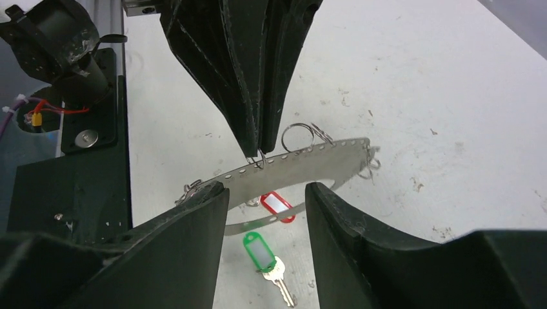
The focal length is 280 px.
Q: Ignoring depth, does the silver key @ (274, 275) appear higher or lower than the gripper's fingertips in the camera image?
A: Lower
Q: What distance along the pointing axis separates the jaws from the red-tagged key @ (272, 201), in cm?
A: 9.4
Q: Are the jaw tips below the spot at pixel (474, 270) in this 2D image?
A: No
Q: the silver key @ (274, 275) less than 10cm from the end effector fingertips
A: No
